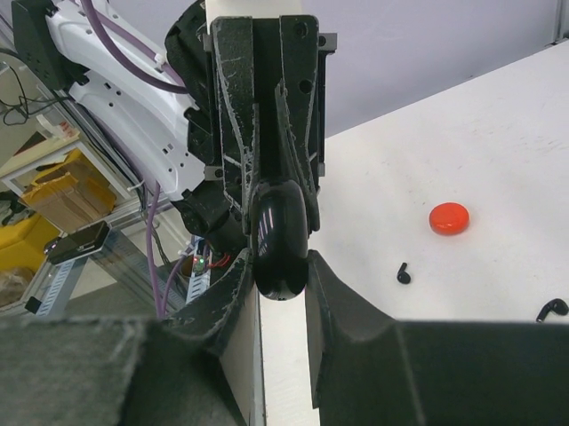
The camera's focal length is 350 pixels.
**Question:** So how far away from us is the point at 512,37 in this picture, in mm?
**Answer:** 741mm

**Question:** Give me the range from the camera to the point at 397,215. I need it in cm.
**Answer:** 51.9cm

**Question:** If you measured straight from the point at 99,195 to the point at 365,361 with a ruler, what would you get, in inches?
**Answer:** 38.7in

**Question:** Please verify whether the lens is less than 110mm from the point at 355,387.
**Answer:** yes

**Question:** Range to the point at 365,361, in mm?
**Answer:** 47mm

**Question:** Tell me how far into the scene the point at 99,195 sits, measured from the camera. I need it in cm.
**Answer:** 89.2cm

